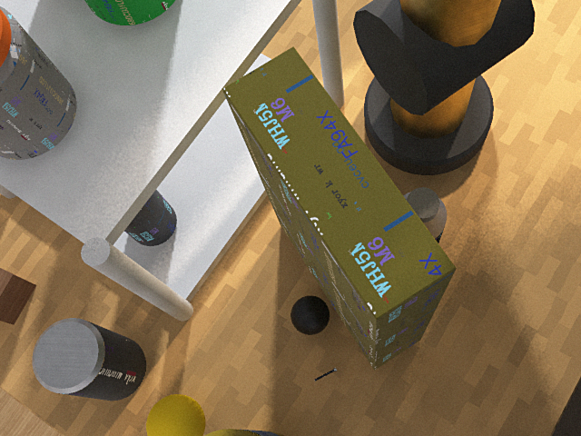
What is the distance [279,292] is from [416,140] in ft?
0.715

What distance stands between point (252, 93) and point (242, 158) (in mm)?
304

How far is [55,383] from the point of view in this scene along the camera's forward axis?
1.886ft

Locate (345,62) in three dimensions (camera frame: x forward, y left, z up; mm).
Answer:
(781, -65, 185)

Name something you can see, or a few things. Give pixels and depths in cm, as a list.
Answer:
- can [88,361]: 57.8 cm
- box [339,208]: 40.4 cm
- ball [176,417]: 61.9 cm

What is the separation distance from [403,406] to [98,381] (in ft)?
0.958

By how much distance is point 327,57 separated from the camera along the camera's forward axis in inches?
25.97

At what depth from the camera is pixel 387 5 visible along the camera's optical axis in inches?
21.20

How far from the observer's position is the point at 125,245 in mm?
722

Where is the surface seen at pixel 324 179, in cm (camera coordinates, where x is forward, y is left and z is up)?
(41.1, -2.1, 2.4)

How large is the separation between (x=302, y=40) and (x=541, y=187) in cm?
32.7

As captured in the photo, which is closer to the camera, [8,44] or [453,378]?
[8,44]

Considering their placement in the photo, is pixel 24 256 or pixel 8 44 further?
pixel 24 256

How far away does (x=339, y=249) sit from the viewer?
1.299 ft

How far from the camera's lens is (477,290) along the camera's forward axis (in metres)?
0.678

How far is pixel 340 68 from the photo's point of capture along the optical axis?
2.264 ft

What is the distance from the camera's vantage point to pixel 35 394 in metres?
0.698

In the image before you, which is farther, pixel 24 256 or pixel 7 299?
pixel 24 256
